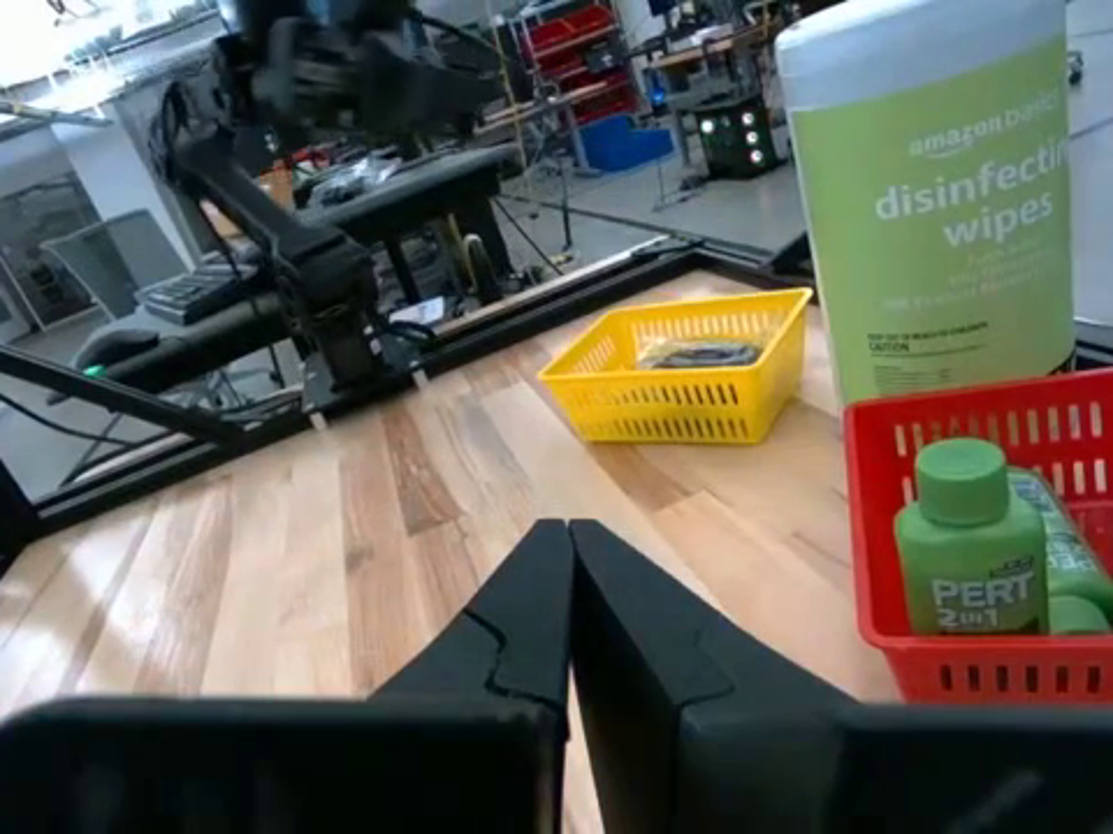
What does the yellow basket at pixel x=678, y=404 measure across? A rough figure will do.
Somewhere near 16 cm.
